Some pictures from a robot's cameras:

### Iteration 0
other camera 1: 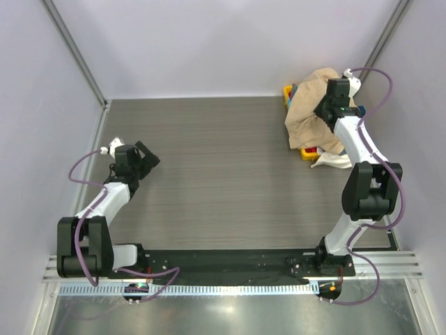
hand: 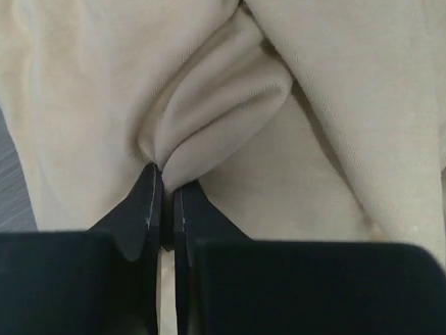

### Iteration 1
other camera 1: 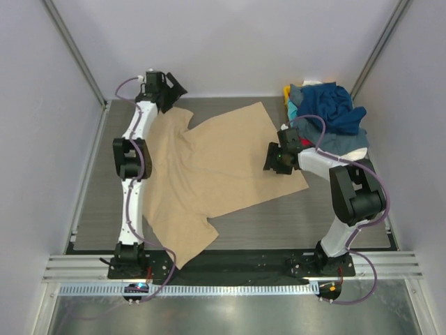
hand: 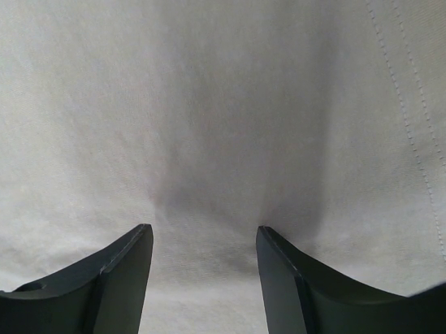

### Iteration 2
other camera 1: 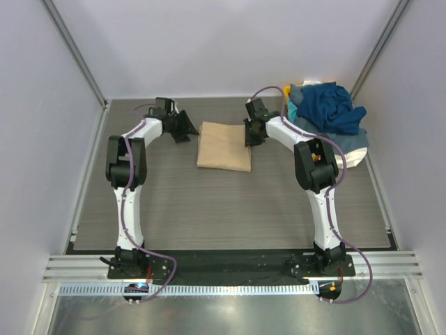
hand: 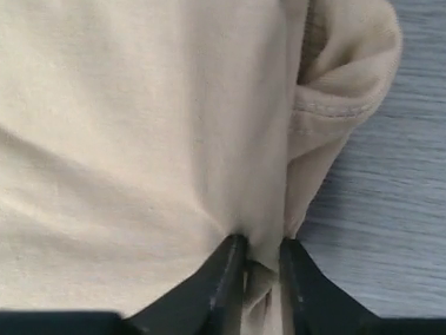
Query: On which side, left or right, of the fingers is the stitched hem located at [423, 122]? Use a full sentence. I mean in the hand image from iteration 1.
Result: Relative to the gripper, the stitched hem located at [423, 122] is on the right.
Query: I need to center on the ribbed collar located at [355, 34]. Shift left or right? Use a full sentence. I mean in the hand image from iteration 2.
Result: To reach the ribbed collar located at [355, 34], the hand has to go right.
